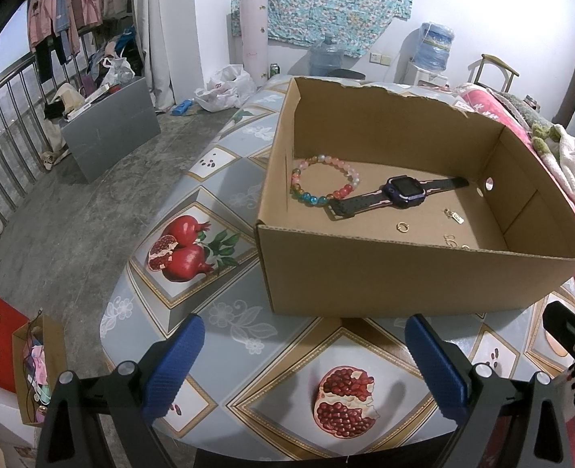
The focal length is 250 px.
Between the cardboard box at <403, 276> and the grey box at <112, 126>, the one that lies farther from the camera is the grey box.
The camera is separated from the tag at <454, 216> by 25.7 cm.
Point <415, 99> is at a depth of 23.3 cm.
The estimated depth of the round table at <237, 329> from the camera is 18.9 cm.
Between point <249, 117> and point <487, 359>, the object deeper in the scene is point <249, 117>.
